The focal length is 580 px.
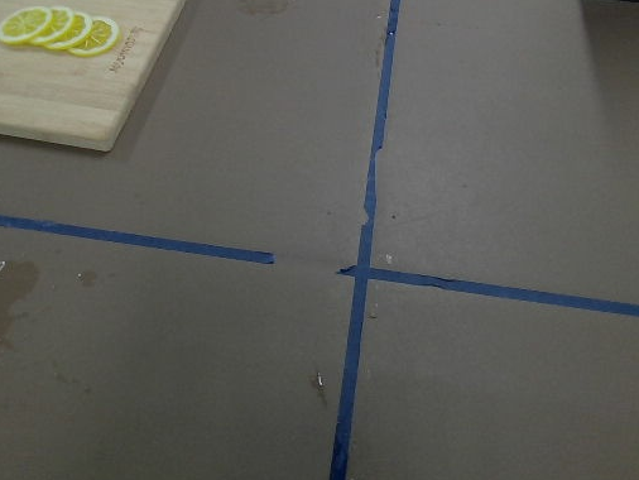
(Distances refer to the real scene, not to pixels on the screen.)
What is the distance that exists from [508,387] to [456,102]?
0.281 metres

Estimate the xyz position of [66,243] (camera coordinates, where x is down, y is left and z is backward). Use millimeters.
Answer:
(3, 205, -467)

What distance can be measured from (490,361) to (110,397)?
10.64 inches

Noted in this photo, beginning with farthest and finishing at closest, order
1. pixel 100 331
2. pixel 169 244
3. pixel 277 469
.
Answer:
pixel 169 244 > pixel 100 331 > pixel 277 469

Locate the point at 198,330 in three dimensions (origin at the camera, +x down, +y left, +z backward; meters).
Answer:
(0.067, 0.089, -0.432)

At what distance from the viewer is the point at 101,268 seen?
0.456 metres

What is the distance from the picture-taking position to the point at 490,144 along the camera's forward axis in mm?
544

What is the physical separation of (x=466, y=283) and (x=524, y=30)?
0.329 meters

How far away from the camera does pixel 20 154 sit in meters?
0.513

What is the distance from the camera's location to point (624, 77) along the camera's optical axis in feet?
1.968

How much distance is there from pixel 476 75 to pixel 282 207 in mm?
257

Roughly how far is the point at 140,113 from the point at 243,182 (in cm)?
13.1

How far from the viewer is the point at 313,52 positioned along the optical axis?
0.602 metres

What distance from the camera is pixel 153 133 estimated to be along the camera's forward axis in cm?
53.4

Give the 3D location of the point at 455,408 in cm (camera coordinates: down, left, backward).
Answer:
(11.6, -9.3, -41.1)

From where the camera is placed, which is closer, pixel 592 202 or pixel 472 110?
pixel 592 202

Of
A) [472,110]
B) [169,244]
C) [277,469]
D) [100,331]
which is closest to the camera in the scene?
[277,469]

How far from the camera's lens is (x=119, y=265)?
458mm

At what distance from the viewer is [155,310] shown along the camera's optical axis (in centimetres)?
43.9

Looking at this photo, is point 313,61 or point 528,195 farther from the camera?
point 313,61

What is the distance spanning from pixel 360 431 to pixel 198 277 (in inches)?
6.58

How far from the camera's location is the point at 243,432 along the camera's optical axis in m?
0.395
